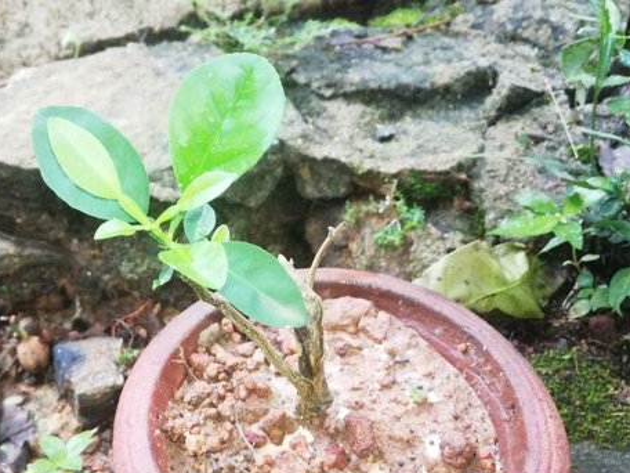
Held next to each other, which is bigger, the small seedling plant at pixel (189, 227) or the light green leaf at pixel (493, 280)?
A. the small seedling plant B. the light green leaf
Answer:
A. the small seedling plant
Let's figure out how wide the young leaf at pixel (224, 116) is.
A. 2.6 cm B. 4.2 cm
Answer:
B. 4.2 cm
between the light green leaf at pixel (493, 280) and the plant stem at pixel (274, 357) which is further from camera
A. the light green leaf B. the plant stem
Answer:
A. the light green leaf
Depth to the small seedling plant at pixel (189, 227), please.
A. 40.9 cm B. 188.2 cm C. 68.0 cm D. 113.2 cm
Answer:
A. 40.9 cm
